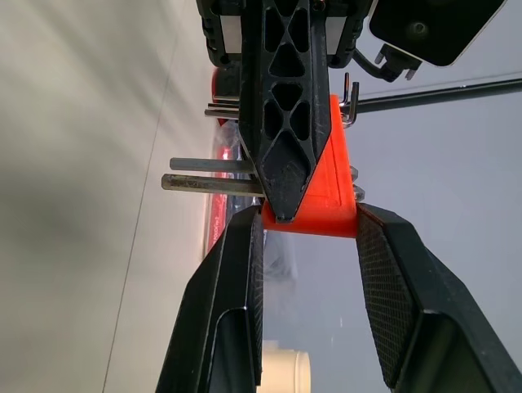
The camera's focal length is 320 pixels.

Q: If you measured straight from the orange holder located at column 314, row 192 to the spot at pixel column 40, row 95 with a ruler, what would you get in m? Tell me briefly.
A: Approximately 0.210 metres.
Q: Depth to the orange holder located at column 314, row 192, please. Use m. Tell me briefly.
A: Around 0.099 metres.
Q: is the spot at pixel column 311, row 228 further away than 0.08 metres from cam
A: Yes
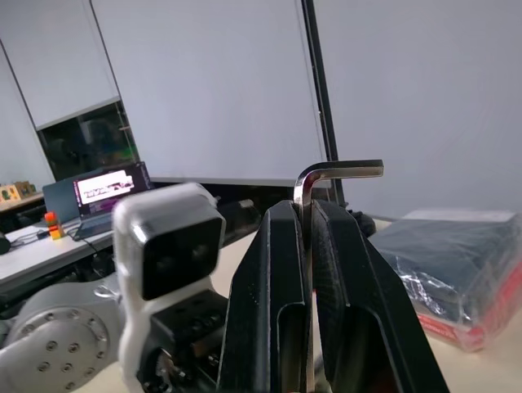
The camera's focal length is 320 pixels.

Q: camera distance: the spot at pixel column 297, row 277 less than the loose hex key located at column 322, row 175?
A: Yes
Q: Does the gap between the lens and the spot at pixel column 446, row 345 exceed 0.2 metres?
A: Yes
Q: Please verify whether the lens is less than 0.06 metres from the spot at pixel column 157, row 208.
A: No
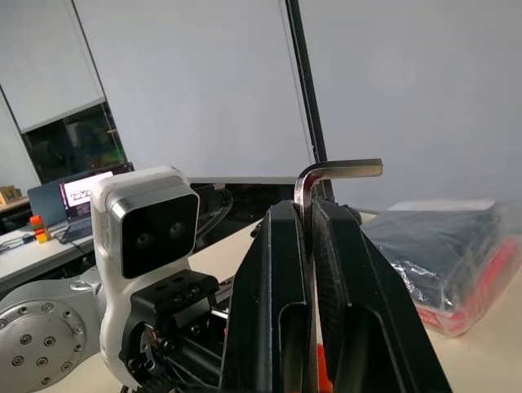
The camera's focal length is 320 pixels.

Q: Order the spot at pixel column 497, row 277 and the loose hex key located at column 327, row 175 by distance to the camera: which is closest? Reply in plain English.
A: The loose hex key located at column 327, row 175, by the look of it.
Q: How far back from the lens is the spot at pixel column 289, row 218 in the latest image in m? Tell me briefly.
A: 0.080 metres.
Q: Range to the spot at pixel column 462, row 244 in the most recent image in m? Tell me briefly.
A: Close to 0.425 metres.
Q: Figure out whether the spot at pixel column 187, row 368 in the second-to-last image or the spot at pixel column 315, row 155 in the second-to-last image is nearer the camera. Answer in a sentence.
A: The closer one is the spot at pixel column 187, row 368 in the second-to-last image.
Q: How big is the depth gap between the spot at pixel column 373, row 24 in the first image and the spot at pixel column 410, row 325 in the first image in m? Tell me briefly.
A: Approximately 0.071 metres.
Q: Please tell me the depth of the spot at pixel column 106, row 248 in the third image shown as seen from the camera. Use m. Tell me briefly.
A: Somewhere near 0.151 metres.
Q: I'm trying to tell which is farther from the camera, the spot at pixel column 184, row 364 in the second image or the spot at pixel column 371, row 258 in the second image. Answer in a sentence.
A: My answer is the spot at pixel column 184, row 364 in the second image.
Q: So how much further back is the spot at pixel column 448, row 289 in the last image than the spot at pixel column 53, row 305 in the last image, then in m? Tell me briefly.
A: 0.185 metres farther.
